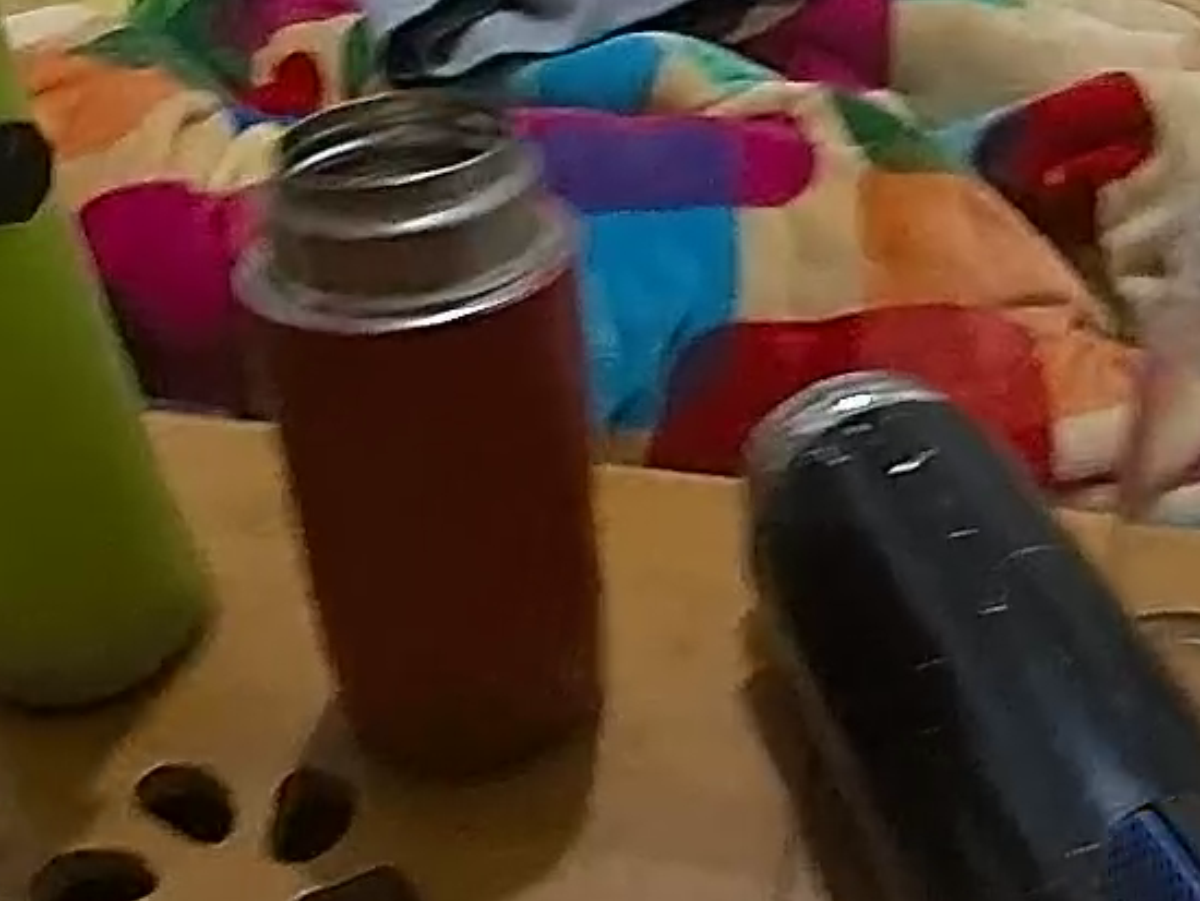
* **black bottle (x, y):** column 1011, row 862
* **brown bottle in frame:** yes
